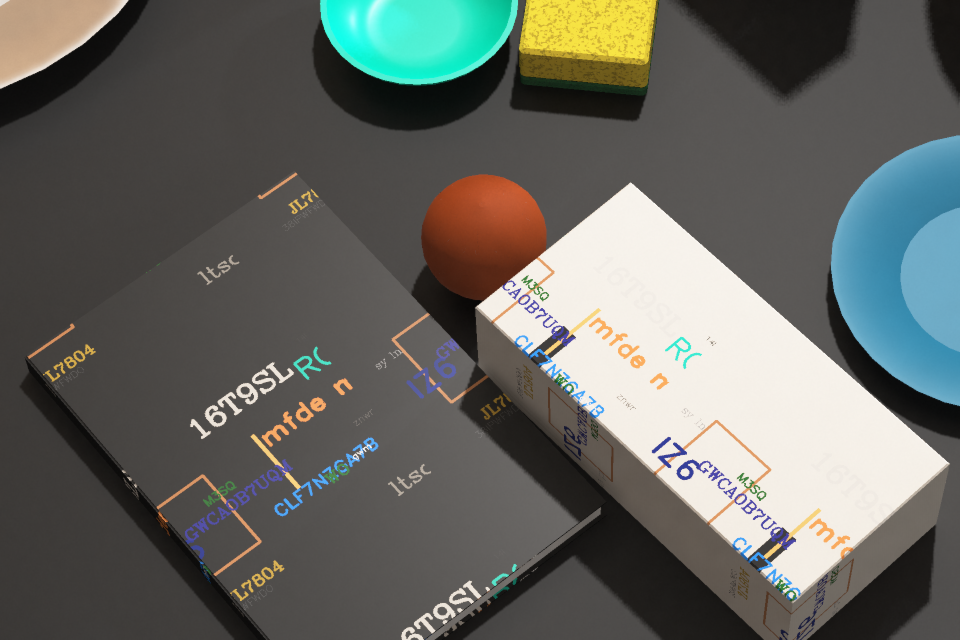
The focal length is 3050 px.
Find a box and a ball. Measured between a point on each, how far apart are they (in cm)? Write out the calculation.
Box: pixel (709, 417), depth ≈ 129.2 cm
Ball: pixel (481, 234), depth ≈ 134.6 cm
Gap across the image ≈ 12.5 cm
Depth gap = 134.6 − 129.2 = 5.4 cm
Straight-line distance = √(gap across the image² + depth gap²) = √(12.5² + 5.4²) = 13.6 cm
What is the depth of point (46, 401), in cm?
137.2
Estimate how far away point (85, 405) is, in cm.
135.4
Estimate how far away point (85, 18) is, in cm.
145.5
